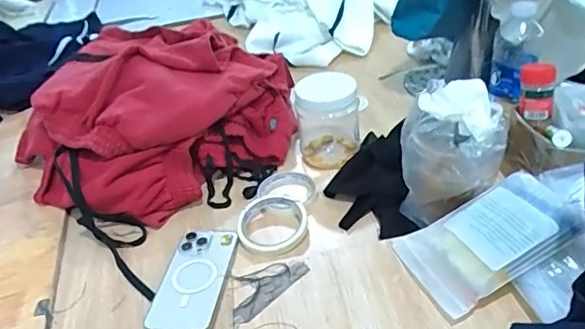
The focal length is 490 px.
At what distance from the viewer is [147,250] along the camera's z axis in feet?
2.18

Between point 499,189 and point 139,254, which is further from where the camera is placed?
point 139,254

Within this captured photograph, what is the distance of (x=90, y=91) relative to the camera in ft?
2.40

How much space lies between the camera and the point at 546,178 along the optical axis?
56.4 cm

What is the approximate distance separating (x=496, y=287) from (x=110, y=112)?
1.795 ft

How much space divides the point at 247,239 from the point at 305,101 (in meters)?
0.21

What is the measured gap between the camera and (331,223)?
26.44 inches

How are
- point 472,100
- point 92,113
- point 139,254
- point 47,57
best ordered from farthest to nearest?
point 47,57 > point 92,113 > point 139,254 > point 472,100

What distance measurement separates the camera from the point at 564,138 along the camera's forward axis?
0.59m

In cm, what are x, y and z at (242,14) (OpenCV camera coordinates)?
(-12.9, -39.0, 127.5)

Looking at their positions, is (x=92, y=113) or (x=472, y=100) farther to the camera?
(x=92, y=113)

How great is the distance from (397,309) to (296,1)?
0.86 m

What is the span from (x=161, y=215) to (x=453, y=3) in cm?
56.4

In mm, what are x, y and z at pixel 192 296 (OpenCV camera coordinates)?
(-117, 155, 574)

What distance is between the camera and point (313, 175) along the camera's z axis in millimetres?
761

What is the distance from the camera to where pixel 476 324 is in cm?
47.5

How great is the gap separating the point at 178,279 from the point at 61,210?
0.25 m

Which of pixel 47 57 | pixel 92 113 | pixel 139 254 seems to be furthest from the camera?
pixel 47 57

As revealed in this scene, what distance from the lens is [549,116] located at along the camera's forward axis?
63.6 cm

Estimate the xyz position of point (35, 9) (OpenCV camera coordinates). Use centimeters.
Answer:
(-79.0, -47.5, 150.6)

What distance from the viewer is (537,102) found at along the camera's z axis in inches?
25.04

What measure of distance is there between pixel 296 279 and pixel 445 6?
1.691ft

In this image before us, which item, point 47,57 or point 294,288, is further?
point 47,57
